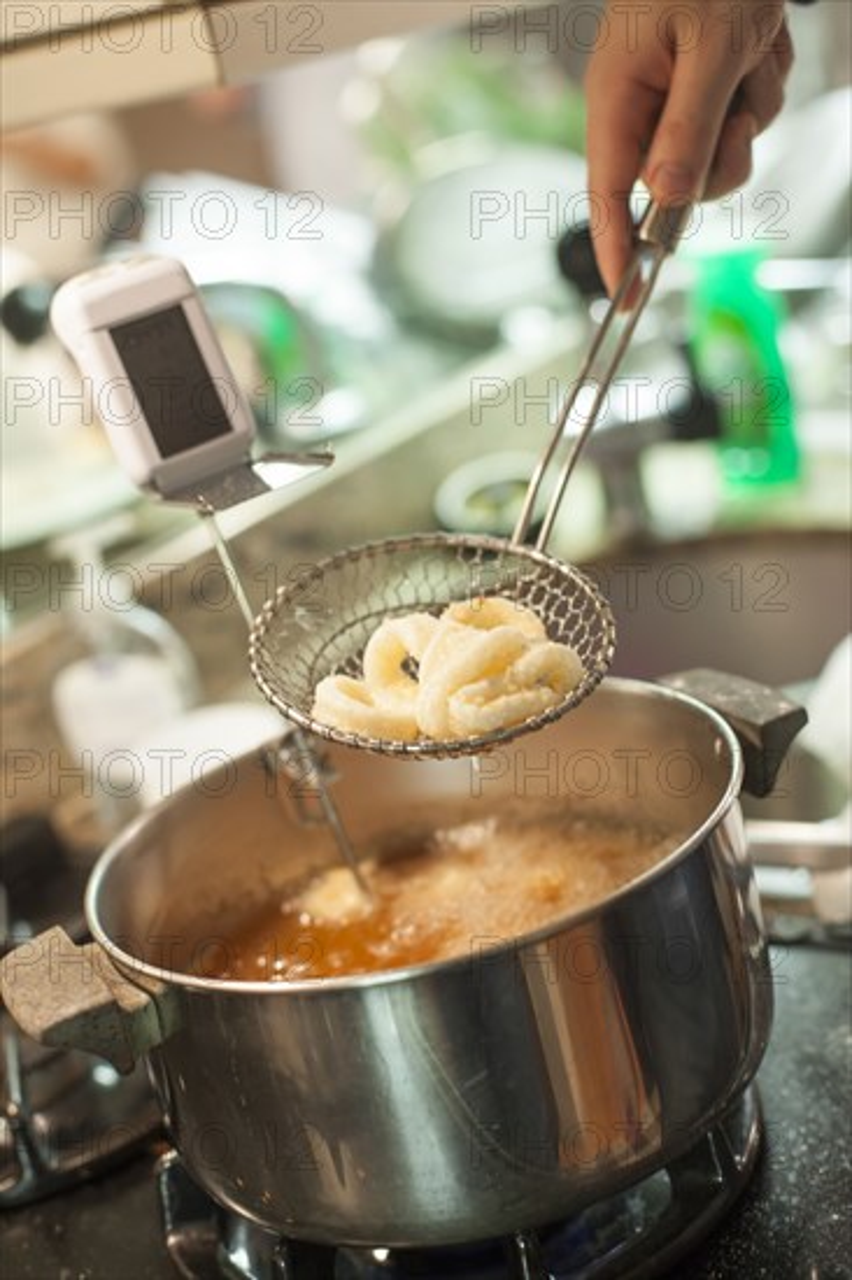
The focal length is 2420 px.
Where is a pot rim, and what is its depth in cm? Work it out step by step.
Pixel: (429, 966)
Endpoints: (117, 966), (736, 799)
Apparent span = √((736 - 117)² + (966 - 799)²) = 641 px
Physical span ≈ 21.9 cm
Distance from the camera = focal length · physical span / apparent span = 2420 · 21.9 / 641 = 82.7 cm
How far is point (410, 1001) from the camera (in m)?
0.80
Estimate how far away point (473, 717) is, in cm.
87.6
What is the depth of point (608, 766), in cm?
100.6
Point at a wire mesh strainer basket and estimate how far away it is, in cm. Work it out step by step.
Pixel: (417, 585)
Endpoints: (250, 645), (604, 599)
Apparent span = √((604 - 250)² + (645 - 599)²) = 357 px
Physical span ≈ 14.6 cm
Distance from the camera = focal length · physical span / apparent span = 2420 · 14.6 / 357 = 99.0 cm
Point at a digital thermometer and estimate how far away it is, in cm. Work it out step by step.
Pixel: (154, 373)
Endpoints: (101, 268), (208, 475)
Apparent span = √((208 - 101)² + (475 - 268)²) = 233 px
Physical span ≈ 8.8 cm
Distance from the camera = focal length · physical span / apparent span = 2420 · 8.8 / 233 = 91.4 cm
